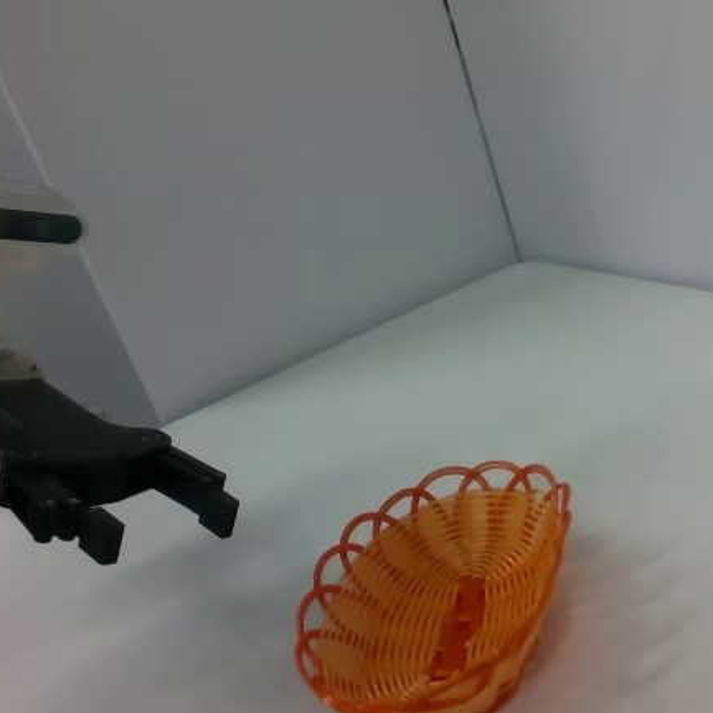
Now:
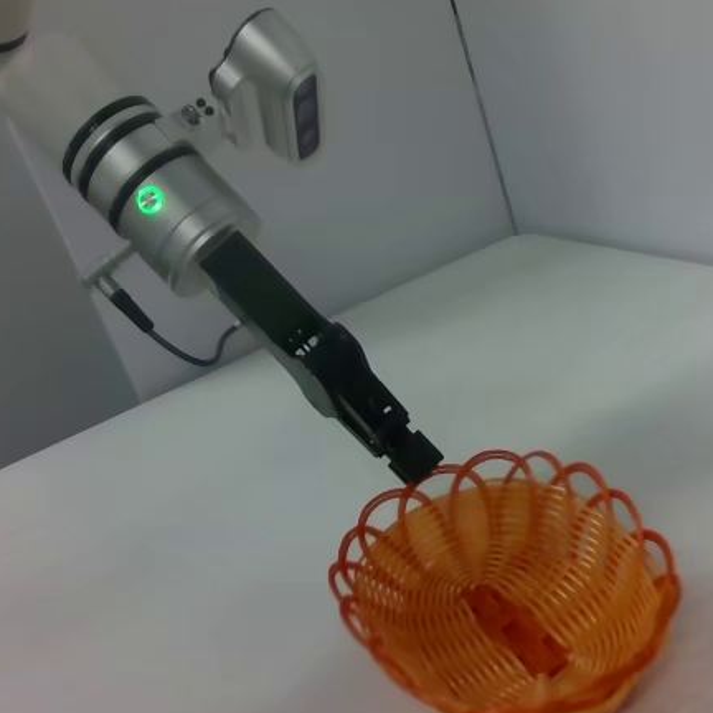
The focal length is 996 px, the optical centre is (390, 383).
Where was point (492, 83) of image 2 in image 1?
[496, 117]
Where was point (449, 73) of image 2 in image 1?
[454, 108]
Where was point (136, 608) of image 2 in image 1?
[165, 616]
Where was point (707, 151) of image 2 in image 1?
[700, 181]
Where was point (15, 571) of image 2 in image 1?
[47, 585]
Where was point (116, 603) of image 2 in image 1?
[146, 612]
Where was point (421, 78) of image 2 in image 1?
[428, 113]
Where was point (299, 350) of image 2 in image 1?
moved
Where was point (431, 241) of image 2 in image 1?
[438, 268]
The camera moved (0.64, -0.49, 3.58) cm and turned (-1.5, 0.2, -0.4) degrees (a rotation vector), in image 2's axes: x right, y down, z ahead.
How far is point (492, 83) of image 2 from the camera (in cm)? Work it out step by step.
In image 1: (496, 117)
Lens distortion: small
Without the rotation = (496, 117) rotated by (1.5, -0.2, 0.4) degrees = (495, 90)
Parallax in y = 90 - 83 = 7 px, too small to triangulate
Estimated depth ≈ 95.4 cm
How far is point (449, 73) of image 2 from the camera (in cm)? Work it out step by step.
In image 1: (454, 108)
Lens distortion: small
Without the rotation = (454, 108) rotated by (1.5, -0.2, 0.4) degrees = (453, 80)
Parallax in y = 80 - 73 = 7 px, too small to triangulate
Estimated depth ≈ 97.5 cm
